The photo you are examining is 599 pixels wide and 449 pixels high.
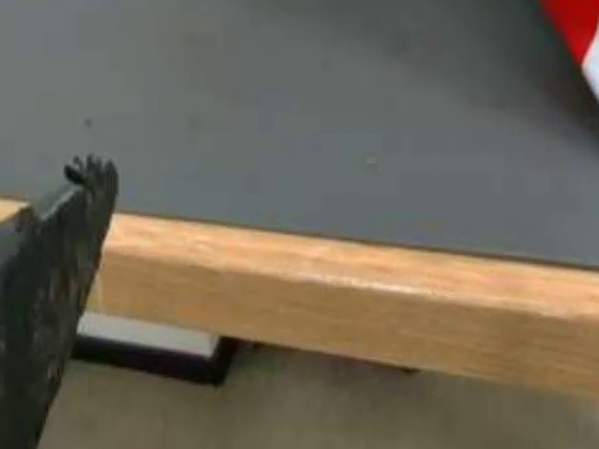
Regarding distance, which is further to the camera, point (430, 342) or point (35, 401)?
point (430, 342)

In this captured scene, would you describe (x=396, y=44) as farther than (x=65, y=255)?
Yes

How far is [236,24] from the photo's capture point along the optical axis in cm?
36.2

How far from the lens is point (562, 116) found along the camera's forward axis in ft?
0.880

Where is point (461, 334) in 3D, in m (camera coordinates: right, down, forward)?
(0.057, 0.029, 0.216)

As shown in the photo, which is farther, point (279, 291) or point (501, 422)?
point (501, 422)

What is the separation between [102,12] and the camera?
390 mm

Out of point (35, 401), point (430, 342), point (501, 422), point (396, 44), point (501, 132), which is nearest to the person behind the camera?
point (35, 401)

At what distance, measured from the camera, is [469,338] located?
0.215 meters

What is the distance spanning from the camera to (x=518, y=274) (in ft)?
0.692

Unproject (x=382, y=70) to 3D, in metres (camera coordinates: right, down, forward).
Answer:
(0.042, -0.058, 0.309)

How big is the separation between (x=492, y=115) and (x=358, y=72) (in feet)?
0.234

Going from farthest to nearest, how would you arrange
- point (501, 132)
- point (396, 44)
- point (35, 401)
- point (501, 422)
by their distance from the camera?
point (501, 422)
point (396, 44)
point (501, 132)
point (35, 401)

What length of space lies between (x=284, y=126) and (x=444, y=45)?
4.02 inches

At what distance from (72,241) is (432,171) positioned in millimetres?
166

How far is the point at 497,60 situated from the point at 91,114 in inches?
7.97

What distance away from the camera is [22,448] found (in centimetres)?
9.6

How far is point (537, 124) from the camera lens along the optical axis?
265mm

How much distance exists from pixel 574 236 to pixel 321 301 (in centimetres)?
9.1

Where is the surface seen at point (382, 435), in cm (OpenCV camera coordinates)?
(16.3, 30.4, 120.7)

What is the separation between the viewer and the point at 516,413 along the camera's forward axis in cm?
120.6

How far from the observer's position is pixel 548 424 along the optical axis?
1.185 metres

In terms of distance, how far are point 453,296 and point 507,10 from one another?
19.1cm
